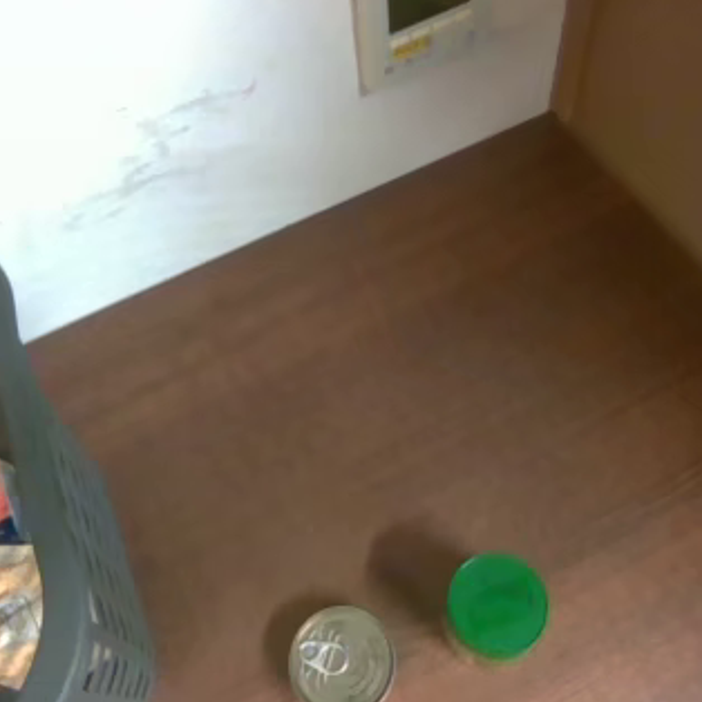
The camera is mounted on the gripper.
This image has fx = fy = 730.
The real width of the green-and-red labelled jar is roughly 65 mm.
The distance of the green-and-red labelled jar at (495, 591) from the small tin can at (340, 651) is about 123 mm.
